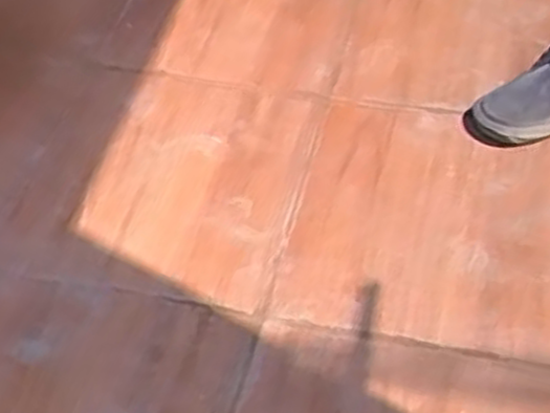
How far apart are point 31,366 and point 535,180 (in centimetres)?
70.8

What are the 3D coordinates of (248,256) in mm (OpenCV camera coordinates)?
(-34, 65, 1104)

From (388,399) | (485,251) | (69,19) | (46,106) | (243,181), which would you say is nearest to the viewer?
(388,399)

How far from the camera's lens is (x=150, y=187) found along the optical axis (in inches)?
47.43

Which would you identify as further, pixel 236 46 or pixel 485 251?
pixel 236 46

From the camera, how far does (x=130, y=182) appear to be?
1205mm

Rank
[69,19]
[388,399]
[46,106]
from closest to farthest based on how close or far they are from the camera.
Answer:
[388,399]
[46,106]
[69,19]

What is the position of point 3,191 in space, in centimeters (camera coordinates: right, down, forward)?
(-39.6, -2.2, 123.2)

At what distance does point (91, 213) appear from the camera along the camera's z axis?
1.154 metres

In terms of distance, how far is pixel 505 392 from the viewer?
0.955 m

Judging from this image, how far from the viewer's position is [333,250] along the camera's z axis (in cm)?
113.4

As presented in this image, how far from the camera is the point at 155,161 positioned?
122.0 cm

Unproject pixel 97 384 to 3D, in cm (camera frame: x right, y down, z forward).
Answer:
(-21.2, 21.3, 100.9)

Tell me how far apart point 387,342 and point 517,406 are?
16.5 cm

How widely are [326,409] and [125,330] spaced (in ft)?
0.897

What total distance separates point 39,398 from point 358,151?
561 millimetres

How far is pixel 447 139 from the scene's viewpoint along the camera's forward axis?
3.970 feet

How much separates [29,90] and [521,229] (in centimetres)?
81.4

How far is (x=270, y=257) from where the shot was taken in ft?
3.701

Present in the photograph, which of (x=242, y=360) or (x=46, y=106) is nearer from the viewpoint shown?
(x=242, y=360)

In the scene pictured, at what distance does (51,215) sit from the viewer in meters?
1.191

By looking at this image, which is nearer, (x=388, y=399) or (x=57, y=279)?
(x=388, y=399)
